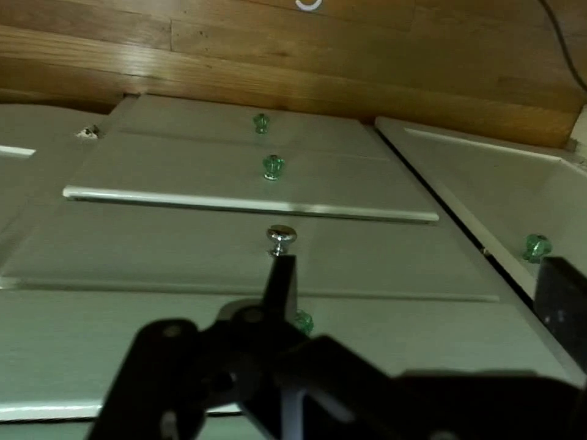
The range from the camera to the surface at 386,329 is 14.6 inches.
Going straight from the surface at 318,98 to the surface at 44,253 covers 26.6 inches.
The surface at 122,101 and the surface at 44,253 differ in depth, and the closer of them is the surface at 44,253.
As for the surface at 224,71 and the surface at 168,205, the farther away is the surface at 224,71.
